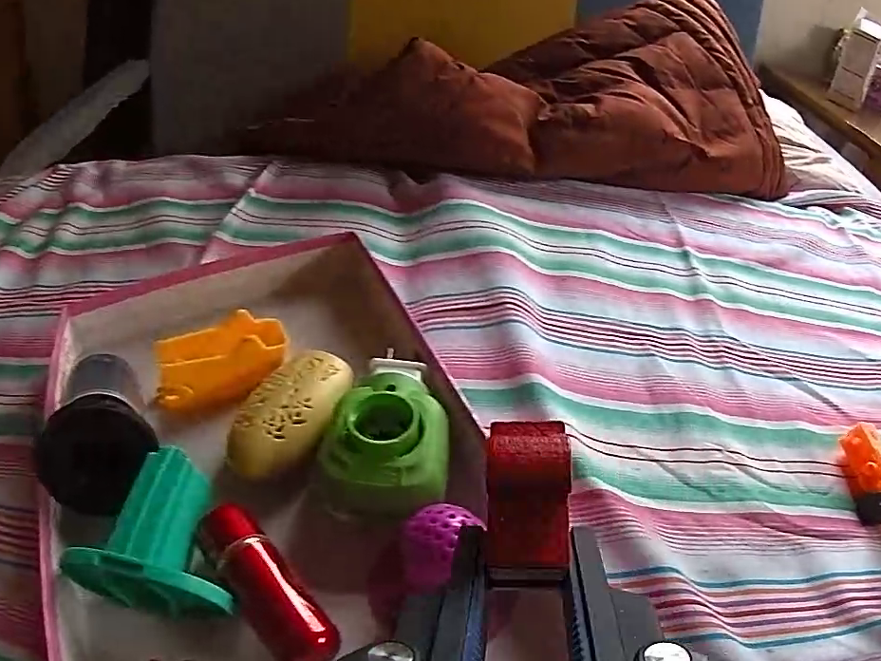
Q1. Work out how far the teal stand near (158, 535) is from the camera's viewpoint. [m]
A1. 0.177m.

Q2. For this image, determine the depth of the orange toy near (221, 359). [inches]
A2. 9.9in.

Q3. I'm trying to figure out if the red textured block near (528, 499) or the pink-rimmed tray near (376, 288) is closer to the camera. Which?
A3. The red textured block.

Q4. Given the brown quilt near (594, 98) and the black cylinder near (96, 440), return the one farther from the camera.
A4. The brown quilt.

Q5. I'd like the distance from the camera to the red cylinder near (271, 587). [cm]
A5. 18.3cm.

